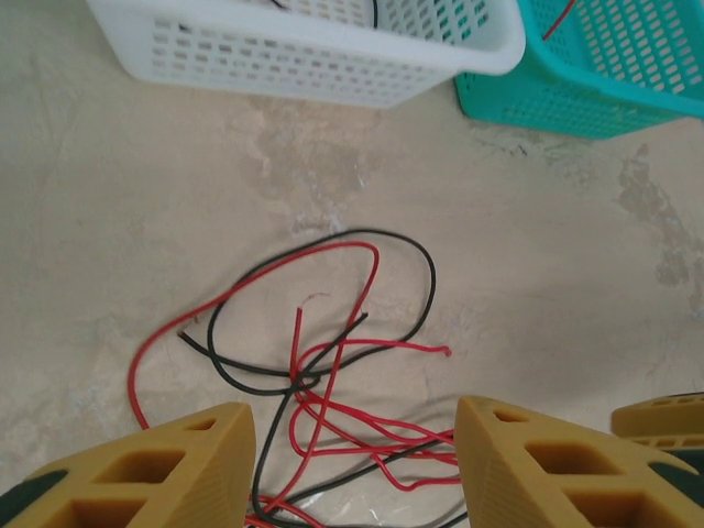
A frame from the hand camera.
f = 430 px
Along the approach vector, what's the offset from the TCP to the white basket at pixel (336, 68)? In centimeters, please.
~20.7 centimeters.

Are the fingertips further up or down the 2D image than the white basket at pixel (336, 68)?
Down.

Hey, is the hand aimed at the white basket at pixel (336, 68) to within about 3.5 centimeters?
No.

